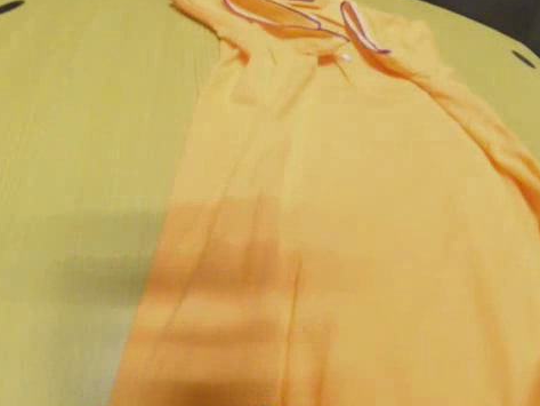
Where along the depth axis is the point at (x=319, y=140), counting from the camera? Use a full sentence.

The camera depth at the point at (x=319, y=140) is 24.0 centimetres.

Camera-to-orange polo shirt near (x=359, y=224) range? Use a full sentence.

Seen from the camera, the orange polo shirt near (x=359, y=224) lies at a depth of 20.6 centimetres.

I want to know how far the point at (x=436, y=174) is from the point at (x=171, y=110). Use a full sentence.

The distance from the point at (x=436, y=174) to the point at (x=171, y=110) is 19.0 centimetres.

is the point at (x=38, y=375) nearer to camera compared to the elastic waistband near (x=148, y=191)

I can't answer that: there isn't an elastic waistband in the photo.

